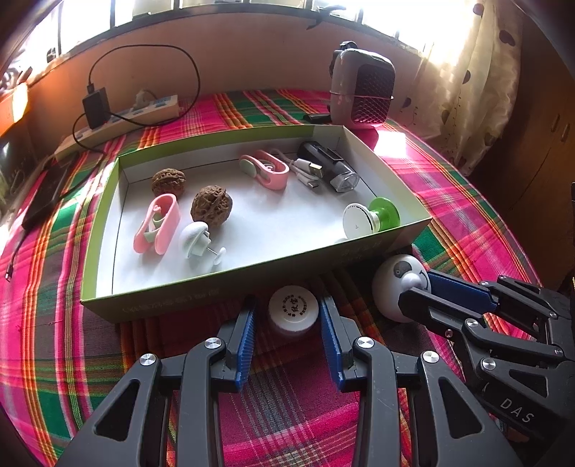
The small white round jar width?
2.7 centimeters
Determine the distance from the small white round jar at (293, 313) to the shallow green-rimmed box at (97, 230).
13.9 centimeters
